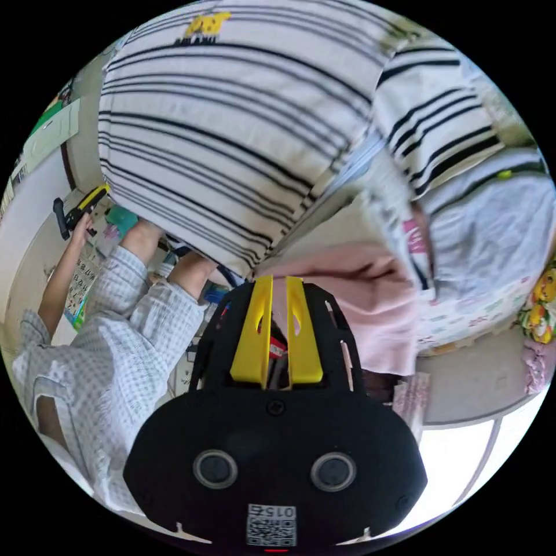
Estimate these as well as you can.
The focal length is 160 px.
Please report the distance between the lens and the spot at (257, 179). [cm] 38.2cm
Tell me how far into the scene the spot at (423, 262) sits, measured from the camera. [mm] 463mm
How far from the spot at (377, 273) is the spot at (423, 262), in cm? 39.2cm
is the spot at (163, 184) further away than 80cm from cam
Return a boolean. false
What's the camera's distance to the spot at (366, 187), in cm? 34.2cm
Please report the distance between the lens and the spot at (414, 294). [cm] 25.4cm
